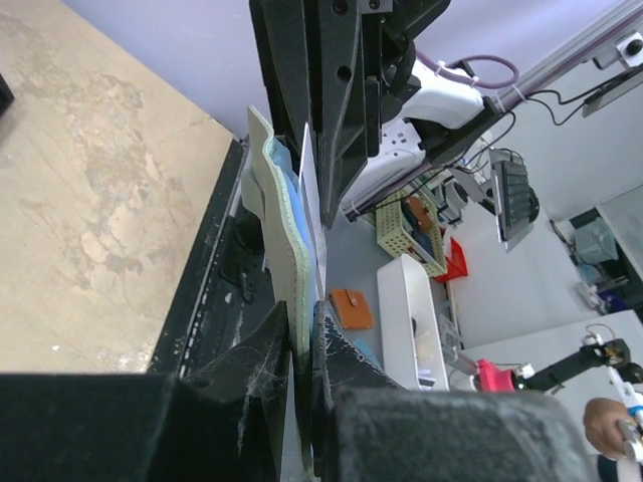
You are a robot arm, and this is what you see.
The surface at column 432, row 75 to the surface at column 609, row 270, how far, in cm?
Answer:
284.4 cm.
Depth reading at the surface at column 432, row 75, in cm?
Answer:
42.6 cm.
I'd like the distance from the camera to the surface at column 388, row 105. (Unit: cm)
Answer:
35.7 cm.
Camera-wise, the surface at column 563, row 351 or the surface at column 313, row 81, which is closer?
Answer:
The surface at column 313, row 81.
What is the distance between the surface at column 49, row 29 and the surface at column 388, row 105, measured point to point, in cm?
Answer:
57.4 cm.
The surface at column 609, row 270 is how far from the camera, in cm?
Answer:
260.5 cm.
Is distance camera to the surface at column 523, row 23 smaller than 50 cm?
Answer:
No.
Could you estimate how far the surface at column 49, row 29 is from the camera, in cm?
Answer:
59.4 cm.
